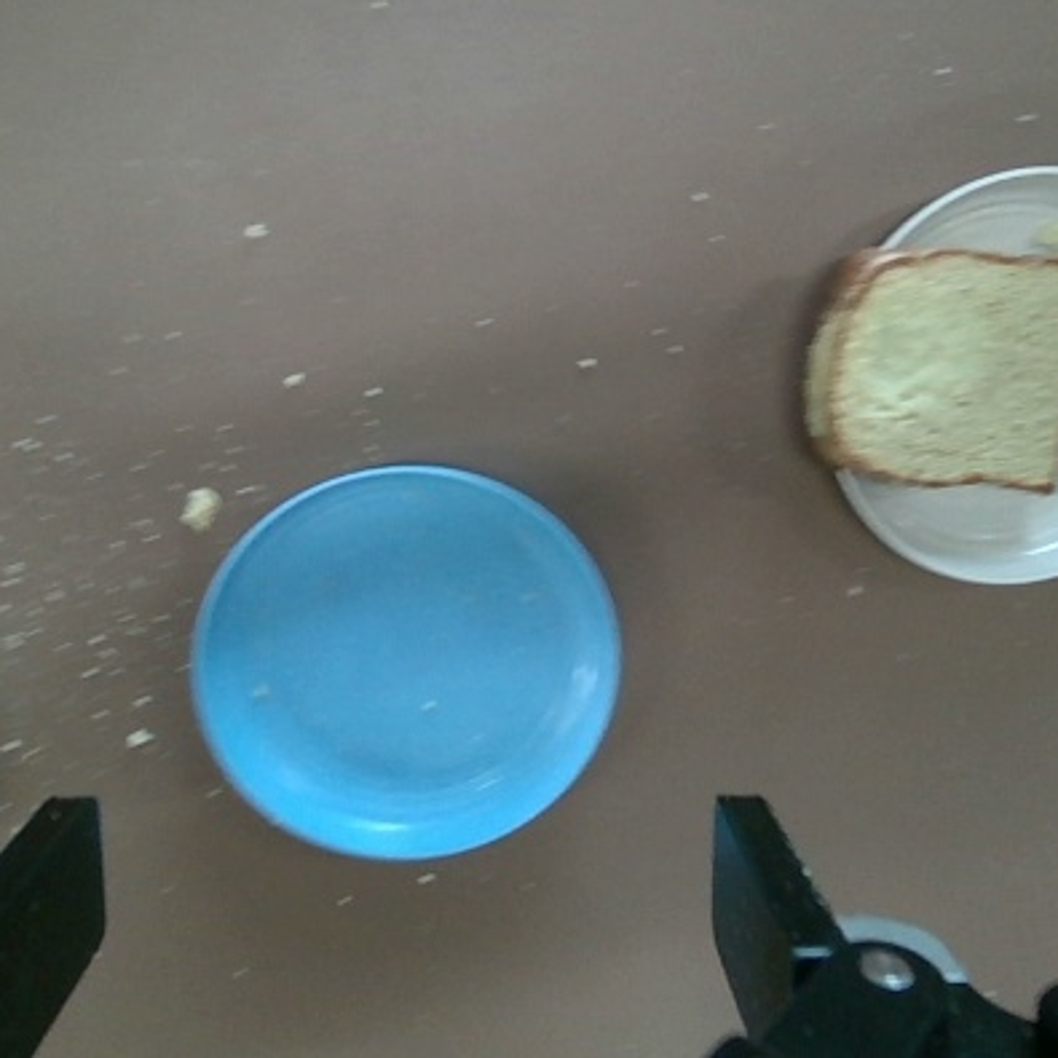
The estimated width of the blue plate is 19.9 cm.
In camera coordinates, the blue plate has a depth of 50.3 cm.
